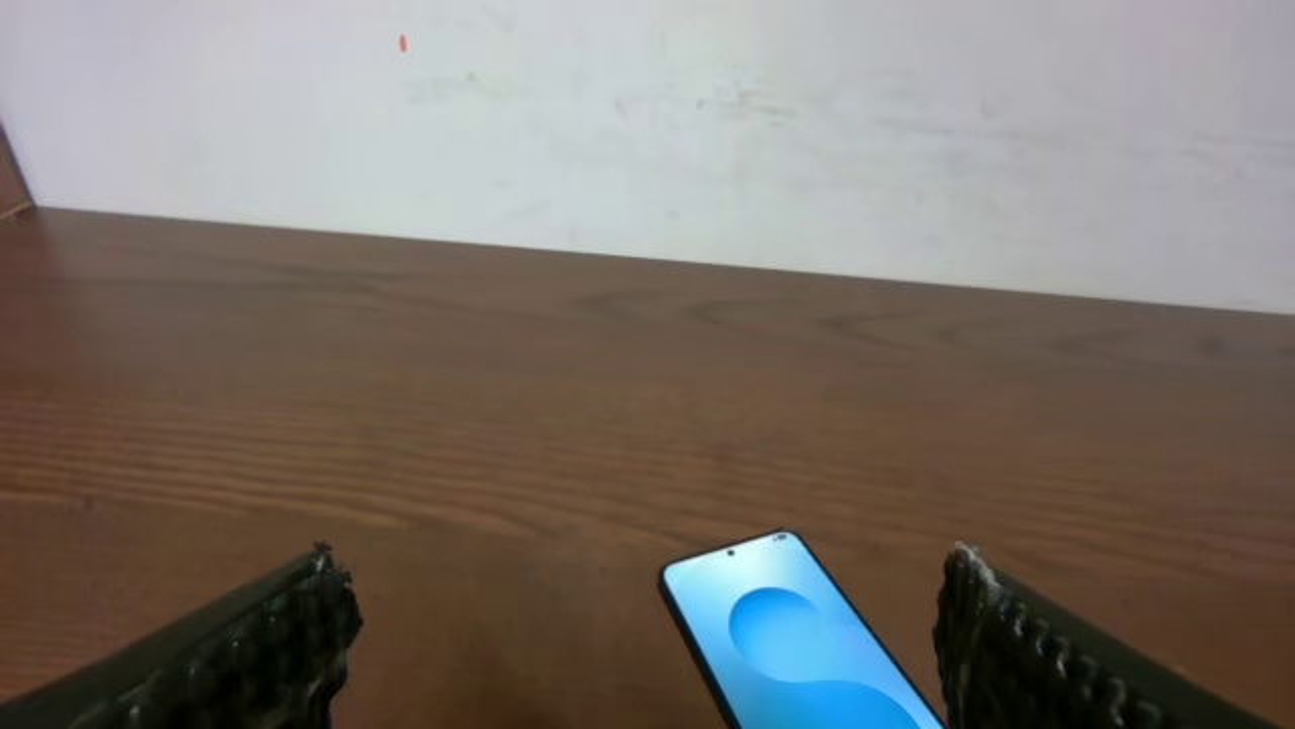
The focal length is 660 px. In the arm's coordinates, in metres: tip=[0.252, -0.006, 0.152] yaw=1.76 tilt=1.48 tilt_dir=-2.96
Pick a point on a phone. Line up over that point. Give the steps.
Phone: at (802, 671)
Spot straight below the gripper: below the picture
Offset right in the picture ≈ 0.073 m
Offset up in the picture ≈ 0.096 m
Picture right, in the arm's axes = (cos(yaw), sin(yaw)) = (cos(1.76), sin(1.76)) = (-0.188, 0.982)
Picture up, in the arm's axes = (-sin(yaw), cos(yaw)) = (-0.982, -0.188)
Move = offset right * picture right + offset up * picture up = 0.073 * (-0.188, 0.982) + 0.096 * (-0.982, -0.188) = (-0.108, 0.054) m
Goal = tip + move = (0.252, -0.006) + (-0.108, 0.054) = (0.144, 0.048) m
Length of the move = sqrt((-0.108)^2 + 0.054^2) = 0.121 m
Lined up before the move (within 0.02 m)? 0.121 >= 0.02, so no
